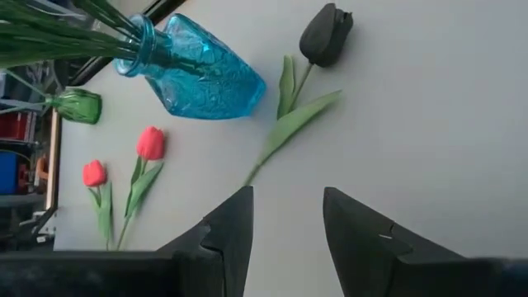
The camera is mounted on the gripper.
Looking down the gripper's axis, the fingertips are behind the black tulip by 13.1 centimeters.
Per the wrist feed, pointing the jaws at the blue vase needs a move up.
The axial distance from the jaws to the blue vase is 12.3 centimeters.
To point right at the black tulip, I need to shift 3.6 centimeters to the right and 6.7 centimeters up.
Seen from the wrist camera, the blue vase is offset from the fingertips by 6.0 centimeters to the left.
